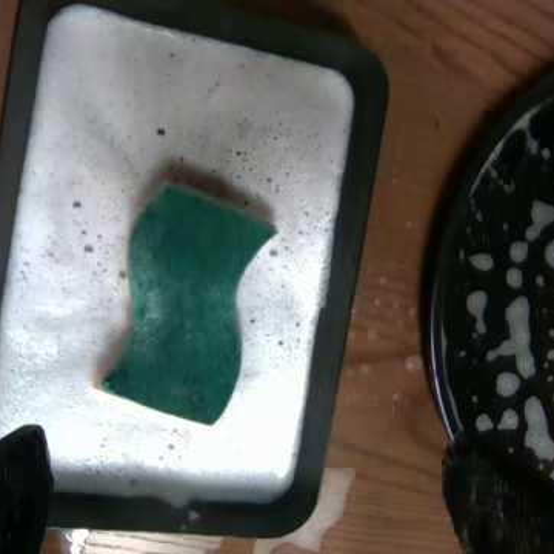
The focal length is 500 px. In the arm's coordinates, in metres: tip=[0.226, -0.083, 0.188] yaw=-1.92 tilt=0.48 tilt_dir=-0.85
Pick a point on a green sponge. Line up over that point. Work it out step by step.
Green sponge: at (188, 302)
Spot straight below the gripper: (167, 328)
Error right in the picture ~ 0.011 m
Error up in the picture ~ 0.015 m
Picture right, in the arm's axes = (cos(yaw), sin(yaw)) = (cos(-1.92), sin(-1.92)) = (-0.342, -0.940)
Picture up, in the arm's axes = (-sin(yaw), cos(yaw)) = (0.940, -0.342)
Move = error right * picture right + error up * picture up = 0.011 * (-0.342, -0.940) + 0.015 * (0.940, -0.342) = (0.010, -0.015) m
Target = tip + move = (0.226, -0.083) + (0.010, -0.015) = (0.236, -0.098) m
Length of the move = sqrt(0.010**2 + (-0.015)**2) = 0.018 m
Lined up to begin with (within 0.02 m)? 0.018 < 0.02, so yes
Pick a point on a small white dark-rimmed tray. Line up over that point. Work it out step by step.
Small white dark-rimmed tray: at (356, 231)
Spot straight below the gripper: (167, 328)
Error right in the picture ~ 0.111 m
Error up in the picture ~ 0.054 m
Picture right, in the arm's axes = (cos(yaw), sin(yaw)) = (cos(-1.92), sin(-1.92)) = (-0.342, -0.940)
Picture up, in the arm's axes = (-sin(yaw), cos(yaw)) = (0.940, -0.342)
Move = error right * picture right + error up * picture up = 0.111 * (-0.342, -0.940) + 0.054 * (0.940, -0.342) = (0.013, -0.123) m
Target = tip + move = (0.226, -0.083) + (0.013, -0.123) = (0.239, -0.206) m
Length of the move = sqrt(0.013**2 + (-0.123)**2) = 0.124 m
Lined up to begin with (within 0.02 m)? 0.124 >= 0.02, so no
